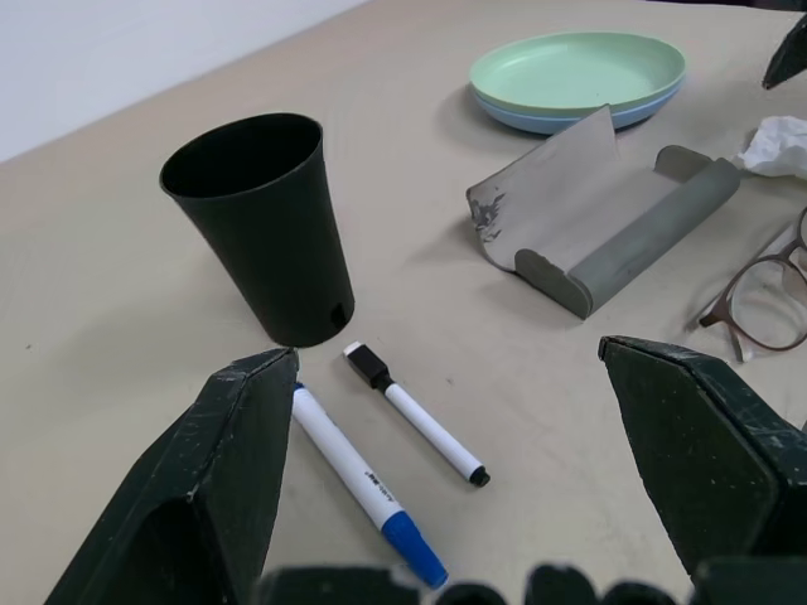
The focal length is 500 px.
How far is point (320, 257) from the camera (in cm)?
24.8
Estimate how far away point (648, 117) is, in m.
0.412
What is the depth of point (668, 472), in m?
0.081
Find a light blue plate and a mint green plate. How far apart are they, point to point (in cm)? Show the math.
Light blue plate: at (542, 122), depth: about 40.5 cm
Mint green plate: at (574, 69), depth: about 48.6 cm
Difference in the image plane: about 9.9 cm
Depth difference = 48.6 - 40.5 = 8.1 cm
Total distance = sqrt(difference in the image plane^2 + depth difference^2) = sqrt(9.9^2 + 8.1^2) = 12.8 cm
